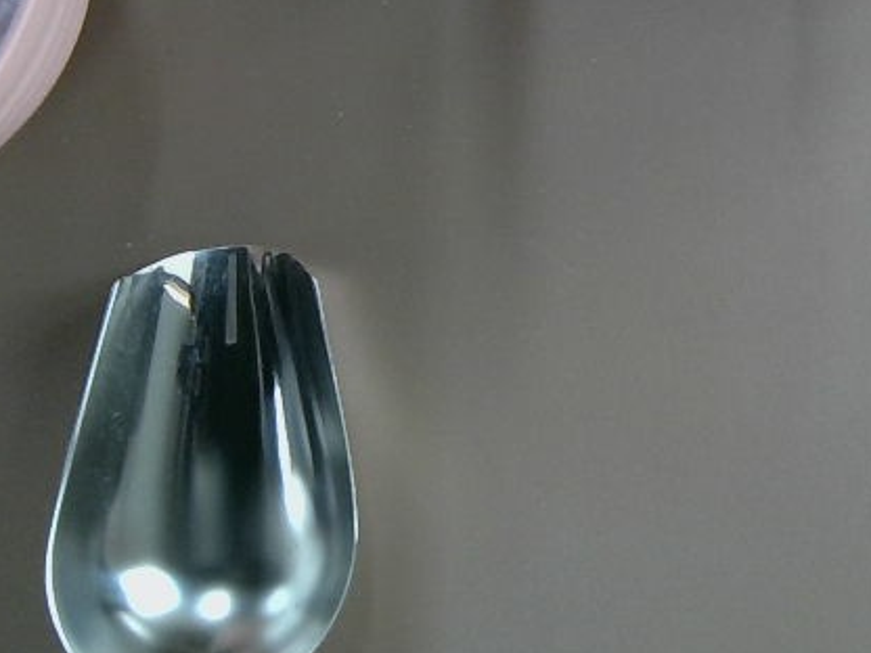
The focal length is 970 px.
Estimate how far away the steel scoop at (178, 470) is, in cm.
30.3
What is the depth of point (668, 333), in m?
0.351
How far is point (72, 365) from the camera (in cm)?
34.1
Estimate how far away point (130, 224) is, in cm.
34.7
